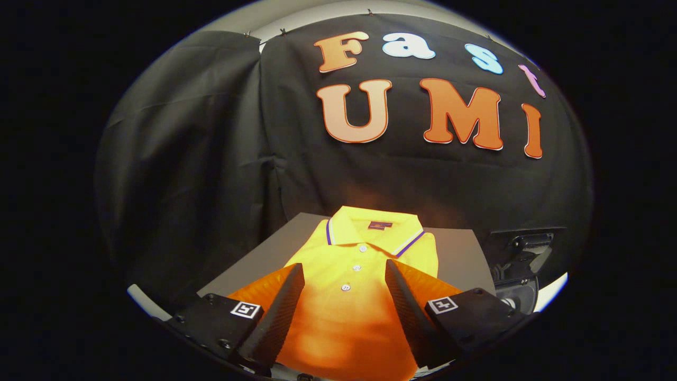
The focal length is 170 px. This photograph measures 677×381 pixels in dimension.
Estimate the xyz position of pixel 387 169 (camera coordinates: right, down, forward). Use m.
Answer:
(0.191, -0.118, 0.708)

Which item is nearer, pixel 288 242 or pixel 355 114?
pixel 288 242

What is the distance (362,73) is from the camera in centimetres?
54.3

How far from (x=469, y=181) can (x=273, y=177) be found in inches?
36.11

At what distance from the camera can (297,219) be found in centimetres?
44.8

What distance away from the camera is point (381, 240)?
284 mm

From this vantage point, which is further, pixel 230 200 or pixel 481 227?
pixel 481 227

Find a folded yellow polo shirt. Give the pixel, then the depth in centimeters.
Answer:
[359,254], 26.0 centimeters

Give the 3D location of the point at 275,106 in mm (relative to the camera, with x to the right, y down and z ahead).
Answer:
(-320, -471, 653)

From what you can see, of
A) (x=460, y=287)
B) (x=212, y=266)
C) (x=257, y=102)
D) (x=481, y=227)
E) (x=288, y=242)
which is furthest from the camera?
(x=481, y=227)

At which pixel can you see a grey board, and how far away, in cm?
(460, 254), 23.4 cm

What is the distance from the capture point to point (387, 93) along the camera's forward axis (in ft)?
1.833

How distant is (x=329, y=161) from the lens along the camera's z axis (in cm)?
78.6

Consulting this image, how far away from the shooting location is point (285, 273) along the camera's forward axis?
0.125 metres

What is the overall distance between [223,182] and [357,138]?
1.911 feet

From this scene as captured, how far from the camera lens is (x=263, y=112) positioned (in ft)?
2.092

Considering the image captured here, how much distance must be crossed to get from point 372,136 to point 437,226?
571 millimetres

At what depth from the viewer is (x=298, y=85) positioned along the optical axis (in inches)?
24.72

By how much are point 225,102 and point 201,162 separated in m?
0.275

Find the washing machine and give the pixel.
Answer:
(521, 270)
